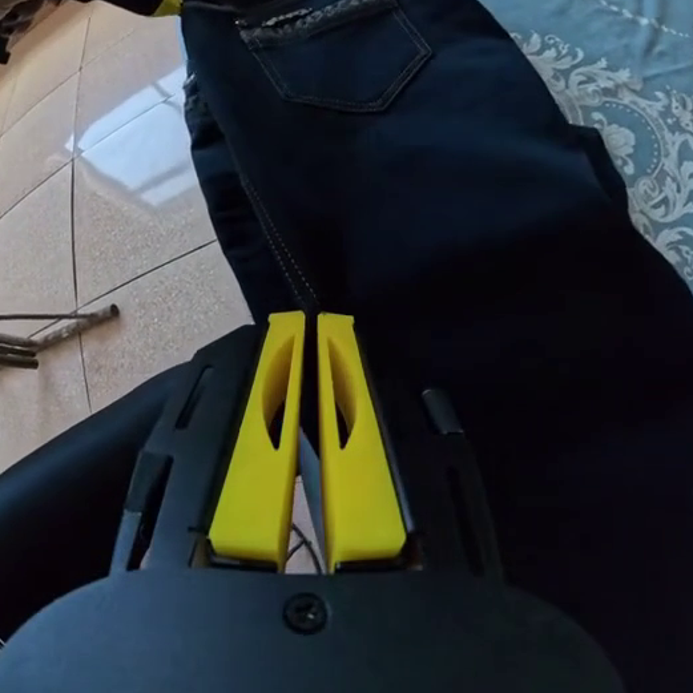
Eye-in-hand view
Is pixel (164, 323) less than 9.4ft out from the lens?
A. No B. Yes
B
Which has the lower depth value, pixel (83, 121) or pixel (160, 337)?
A. pixel (160, 337) B. pixel (83, 121)
A
If I'm looking through this camera, how far away is pixel (152, 222)?
A. 4.3ft B. 6.6ft C. 2.8ft
A
Tell me if pixel (161, 238) is beyond 8ft from the camera.
A. Yes B. No
B
Are the camera and pixel (156, 41) separated by more than 2ft?
A. No B. Yes
B
